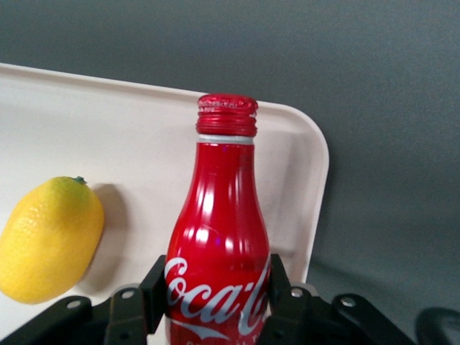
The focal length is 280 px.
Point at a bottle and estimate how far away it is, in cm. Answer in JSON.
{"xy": [218, 256], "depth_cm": 10.8}
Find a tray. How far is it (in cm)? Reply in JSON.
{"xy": [123, 136], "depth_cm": 20.3}
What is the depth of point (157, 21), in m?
0.201
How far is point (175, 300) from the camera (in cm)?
11.5
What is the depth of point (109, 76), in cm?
20.6
